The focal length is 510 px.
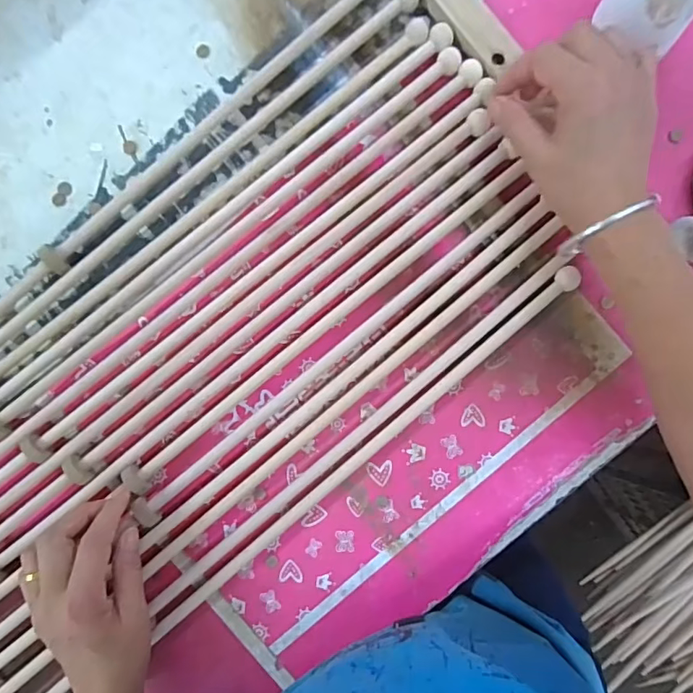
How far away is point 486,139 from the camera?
43.5cm

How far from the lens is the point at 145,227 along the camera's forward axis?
1.454ft

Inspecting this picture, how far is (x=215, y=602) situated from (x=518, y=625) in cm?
25.5

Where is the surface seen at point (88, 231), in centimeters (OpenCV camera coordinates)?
(-21.3, -9.0, 44.1)

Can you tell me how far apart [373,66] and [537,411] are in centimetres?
30.7

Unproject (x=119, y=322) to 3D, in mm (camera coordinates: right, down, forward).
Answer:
(-188, -15, 431)

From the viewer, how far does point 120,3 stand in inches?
18.26

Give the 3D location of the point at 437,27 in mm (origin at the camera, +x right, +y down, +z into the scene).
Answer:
(70, -240, 442)

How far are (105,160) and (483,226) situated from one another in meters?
0.316

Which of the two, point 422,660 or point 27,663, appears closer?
point 422,660

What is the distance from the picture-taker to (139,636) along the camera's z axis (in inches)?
13.84

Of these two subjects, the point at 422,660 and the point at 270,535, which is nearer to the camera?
the point at 422,660

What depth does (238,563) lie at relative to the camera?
0.409m

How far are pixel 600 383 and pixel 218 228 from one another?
0.338m

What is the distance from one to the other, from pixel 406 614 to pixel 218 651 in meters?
0.163

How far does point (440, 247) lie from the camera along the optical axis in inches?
17.13

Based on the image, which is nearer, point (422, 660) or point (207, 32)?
point (422, 660)

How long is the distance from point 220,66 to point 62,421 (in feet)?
1.045

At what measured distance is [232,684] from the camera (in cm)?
39.8

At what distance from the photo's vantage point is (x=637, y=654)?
22.48 inches

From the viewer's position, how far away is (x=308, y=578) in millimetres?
409
